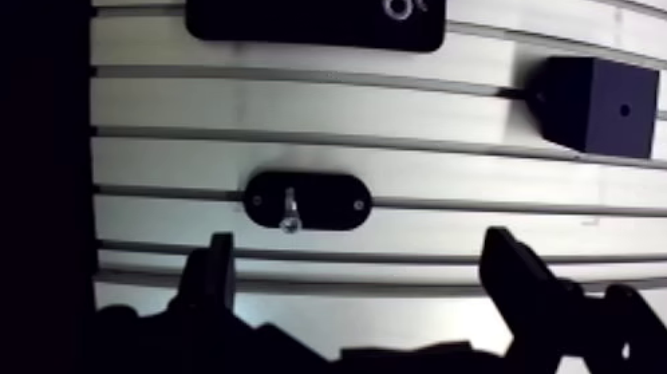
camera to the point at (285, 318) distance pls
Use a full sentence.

The point at (285, 318) lies at roughly 43.4 cm from the camera.

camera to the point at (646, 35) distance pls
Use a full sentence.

The point at (646, 35) lies at roughly 42.0 cm from the camera.

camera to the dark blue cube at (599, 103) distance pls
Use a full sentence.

The dark blue cube at (599, 103) lies at roughly 35.7 cm from the camera.

